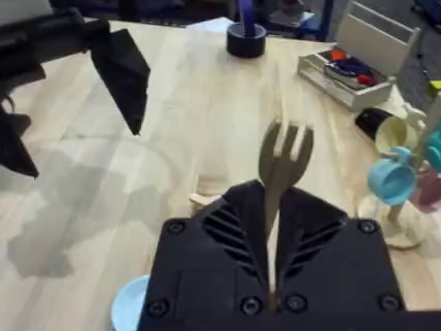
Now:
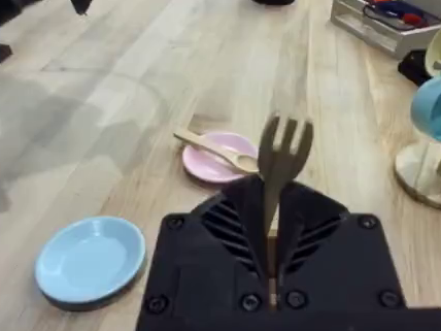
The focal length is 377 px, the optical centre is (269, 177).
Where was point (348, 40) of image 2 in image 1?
[313, 94]
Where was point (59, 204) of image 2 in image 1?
[111, 265]
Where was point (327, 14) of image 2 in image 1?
[293, 67]
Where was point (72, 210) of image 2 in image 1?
[123, 269]
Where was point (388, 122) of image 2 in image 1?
[350, 174]
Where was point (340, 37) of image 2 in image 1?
[306, 91]
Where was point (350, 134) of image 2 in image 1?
[322, 187]
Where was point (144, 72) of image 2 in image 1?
[150, 136]
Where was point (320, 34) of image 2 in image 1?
[290, 88]
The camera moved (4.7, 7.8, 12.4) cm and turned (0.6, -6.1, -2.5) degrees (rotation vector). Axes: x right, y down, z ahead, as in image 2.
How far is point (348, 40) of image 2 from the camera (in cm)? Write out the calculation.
Same point in image 1: (313, 94)
Lens distortion: small
Corrected for the turn = (313, 94) rotated by (-0.6, 6.1, 2.5) degrees = (358, 100)
Shift in y = 100 - 40 = 60 px
Pixels from centre = 100 - 177 = -77 px
Depth = (focal length * move down - pixels from centre * move ahead) / shift = (377 * 7.8 - (-77) * 12.4) / 60 = (2940.6 - (-954.8)) / 60 = 3895.4 / 60 = 64.9 cm
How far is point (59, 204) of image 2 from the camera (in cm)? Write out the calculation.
Same point in image 1: (111, 265)
Lens distortion: small
Corrected for the turn = (111, 265) rotated by (-0.6, 6.1, 2.5) degrees = (152, 260)
Shift in x = 152 - 59 = 93 px
Pixels from centre = 152 - 269 = -117 px
Depth = (focal length * move right - pixels from centre * move ahead) / shift = (377 * 4.7 - (-117) * 12.4) / 93 = (1771.9 - (-1450.8)) / 93 = 3222.7 / 93 = 34.7 cm
